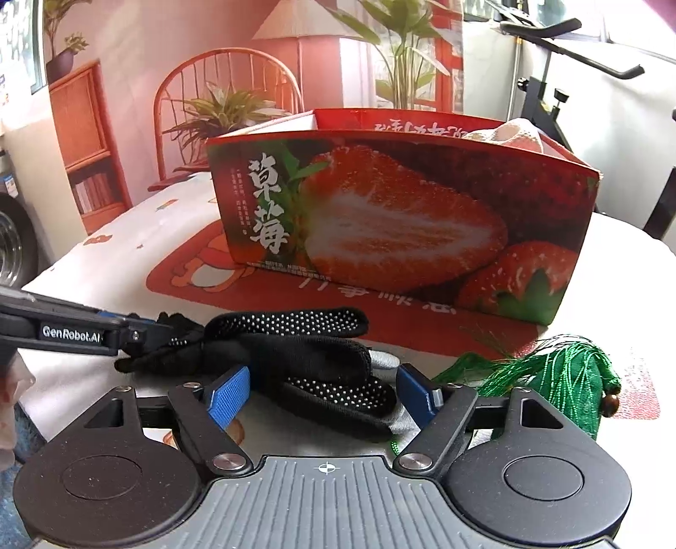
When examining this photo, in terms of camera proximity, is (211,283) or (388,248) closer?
(388,248)

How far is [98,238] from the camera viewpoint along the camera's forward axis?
0.433 metres

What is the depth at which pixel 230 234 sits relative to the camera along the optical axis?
29.5 cm

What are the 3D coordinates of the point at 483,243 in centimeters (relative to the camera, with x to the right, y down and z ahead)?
(11.1, -3.6, 19.7)

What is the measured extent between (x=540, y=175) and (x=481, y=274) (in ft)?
0.281

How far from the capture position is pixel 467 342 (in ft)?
0.685

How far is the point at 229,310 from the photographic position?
0.260 metres

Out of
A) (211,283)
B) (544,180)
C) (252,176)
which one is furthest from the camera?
(211,283)

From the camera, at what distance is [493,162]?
0.533 feet

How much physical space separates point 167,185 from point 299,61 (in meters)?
0.510

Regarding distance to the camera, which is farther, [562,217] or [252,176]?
[252,176]

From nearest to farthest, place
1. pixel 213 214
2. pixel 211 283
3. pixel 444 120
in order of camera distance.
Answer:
pixel 211 283
pixel 444 120
pixel 213 214

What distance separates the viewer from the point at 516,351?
0.196 meters

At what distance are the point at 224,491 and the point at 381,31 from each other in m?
0.974

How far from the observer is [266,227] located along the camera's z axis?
27.1cm

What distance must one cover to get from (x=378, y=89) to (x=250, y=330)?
33.36 inches

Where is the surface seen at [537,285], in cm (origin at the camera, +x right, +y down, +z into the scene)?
(15.7, -0.8, 19.4)

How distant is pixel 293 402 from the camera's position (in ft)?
0.447

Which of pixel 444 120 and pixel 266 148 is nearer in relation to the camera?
pixel 266 148

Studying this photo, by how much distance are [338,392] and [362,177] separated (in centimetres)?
14.6

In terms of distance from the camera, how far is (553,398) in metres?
0.112

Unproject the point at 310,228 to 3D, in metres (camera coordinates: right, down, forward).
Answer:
(-0.011, -0.054, 0.252)

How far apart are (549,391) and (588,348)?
37 millimetres
